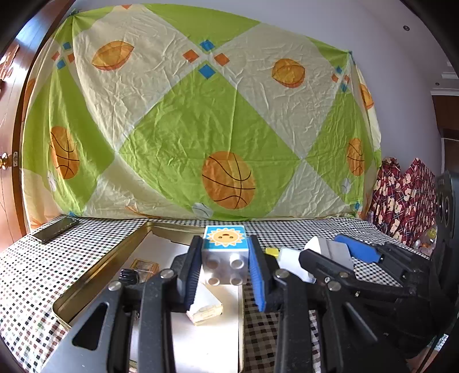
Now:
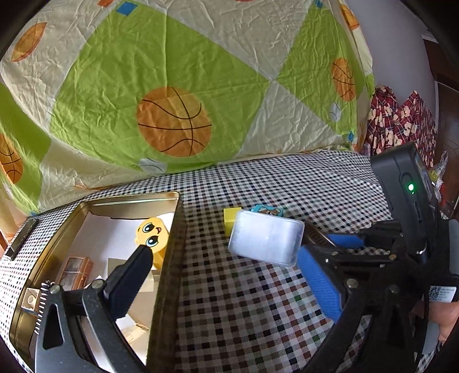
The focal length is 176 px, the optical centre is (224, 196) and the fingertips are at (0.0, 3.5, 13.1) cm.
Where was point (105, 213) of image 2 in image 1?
[165, 236]
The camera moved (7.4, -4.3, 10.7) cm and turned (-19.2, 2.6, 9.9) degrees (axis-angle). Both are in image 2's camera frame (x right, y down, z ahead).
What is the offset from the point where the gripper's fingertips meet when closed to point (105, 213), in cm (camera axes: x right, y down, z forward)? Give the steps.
In image 1: (165, 236)
Lens distortion: too large to triangulate
Depth ≈ 25.4 cm
Right of the camera ≈ -20.7 cm
Down from the camera ≈ 3.1 cm
From the fingertips = (right, down, depth) - fingertips = (-20.7, 3.1, 25.4) - (0.0, 3.5, 13.1) = (-20.7, -0.4, 12.3) cm
Between the fingers? no
